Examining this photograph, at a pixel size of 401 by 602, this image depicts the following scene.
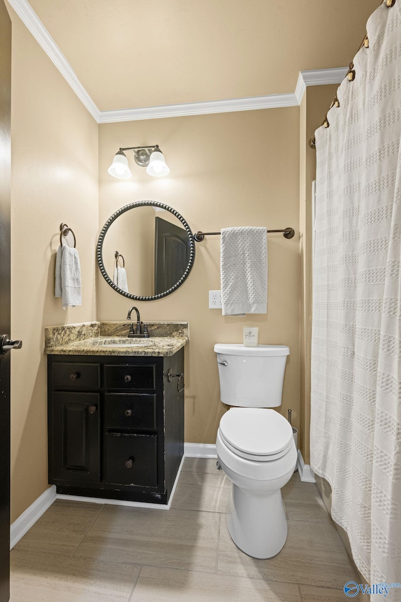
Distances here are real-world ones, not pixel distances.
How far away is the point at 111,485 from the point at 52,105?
2076 millimetres

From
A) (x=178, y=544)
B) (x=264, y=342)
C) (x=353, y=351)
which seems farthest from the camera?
(x=264, y=342)

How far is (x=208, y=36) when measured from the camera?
1465mm

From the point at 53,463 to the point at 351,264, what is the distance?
5.73 feet

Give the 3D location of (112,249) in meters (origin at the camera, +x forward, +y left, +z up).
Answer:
(2.05, 0.64, 0.37)

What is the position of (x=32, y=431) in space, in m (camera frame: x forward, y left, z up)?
(1.41, 0.83, -0.65)

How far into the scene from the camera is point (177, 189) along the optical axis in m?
2.00

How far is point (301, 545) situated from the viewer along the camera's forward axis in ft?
4.10

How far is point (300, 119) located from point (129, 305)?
1.72 metres

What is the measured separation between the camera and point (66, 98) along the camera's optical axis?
170cm

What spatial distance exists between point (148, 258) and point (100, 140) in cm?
97

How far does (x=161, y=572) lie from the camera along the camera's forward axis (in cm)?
113

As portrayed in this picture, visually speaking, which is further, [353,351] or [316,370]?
[316,370]

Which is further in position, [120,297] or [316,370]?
[120,297]

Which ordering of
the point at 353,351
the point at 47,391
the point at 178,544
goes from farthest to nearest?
the point at 47,391 > the point at 178,544 > the point at 353,351

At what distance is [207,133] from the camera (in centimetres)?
198

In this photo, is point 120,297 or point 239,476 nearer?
point 239,476

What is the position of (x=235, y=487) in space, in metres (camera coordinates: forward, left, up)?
(1.38, -0.17, -0.91)

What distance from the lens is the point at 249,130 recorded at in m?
1.94

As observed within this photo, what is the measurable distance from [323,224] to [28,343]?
158 centimetres

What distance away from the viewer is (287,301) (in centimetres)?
192

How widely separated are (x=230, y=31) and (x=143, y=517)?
250 cm

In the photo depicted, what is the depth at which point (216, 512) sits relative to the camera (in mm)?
1452
